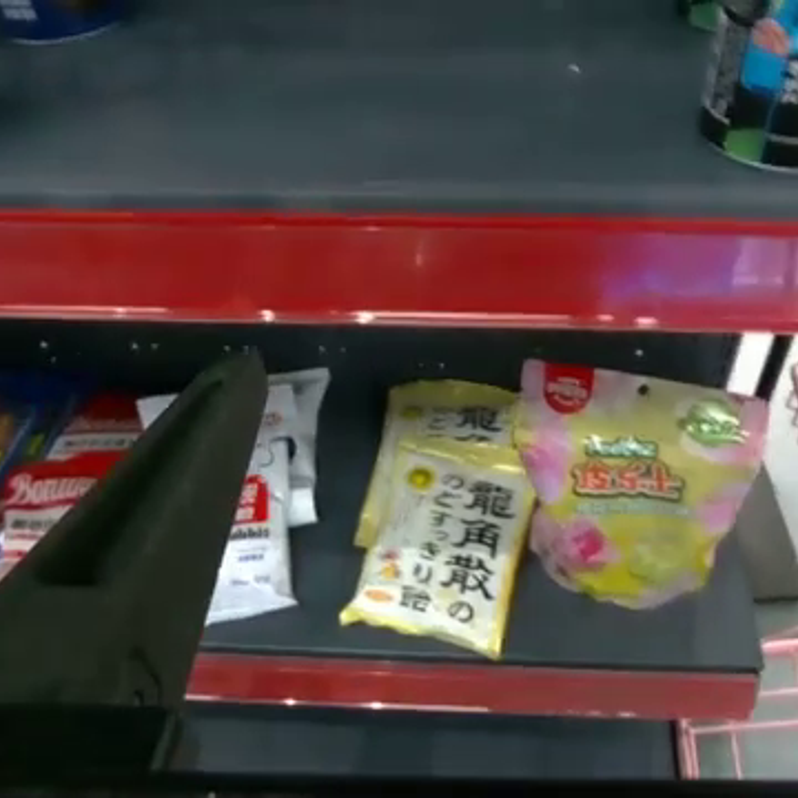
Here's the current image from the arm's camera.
Q: open gripper how much for the yellow bag at (440, 561)?
A: roughly 12 centimetres
Q: How far into the scene is the yellow bag at (440, 561), counting from the camera?
A: roughly 62 centimetres
